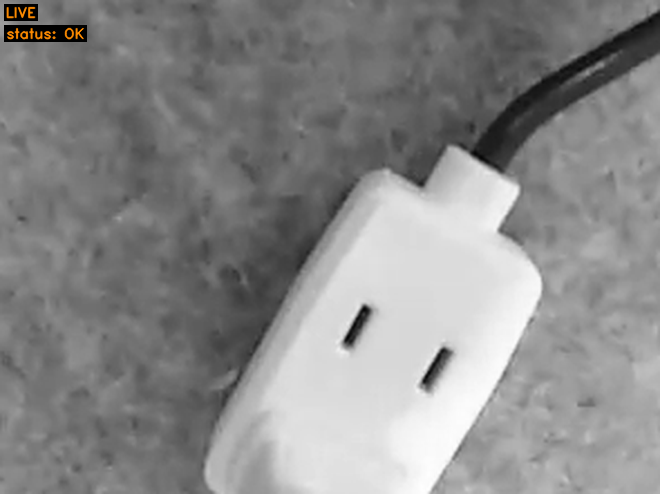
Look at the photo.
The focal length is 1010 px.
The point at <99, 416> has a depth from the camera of 12.8 centimeters.
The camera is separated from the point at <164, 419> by 12.9 centimeters.
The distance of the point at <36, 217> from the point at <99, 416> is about 2.6 centimeters.
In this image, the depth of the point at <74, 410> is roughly 12.8 centimeters.
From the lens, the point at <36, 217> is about 12.2 centimeters away.
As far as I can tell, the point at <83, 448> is 13.0 centimeters from the camera.
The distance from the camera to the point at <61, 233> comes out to 12.2 centimeters.
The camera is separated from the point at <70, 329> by 12.6 centimeters.
